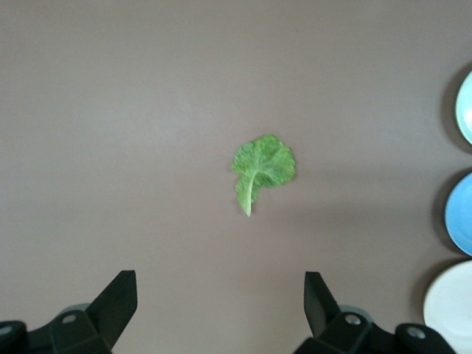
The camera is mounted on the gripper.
Input: What move in the plane perpendicular to the gripper's axis makes the tool tip face the leaf head-on (cm)?
Output: right by 6.4 and up by 6.1
Input: Still short of the leaf after the jaws advance 30 cm straight ahead? Answer yes or no.
Output: Yes.
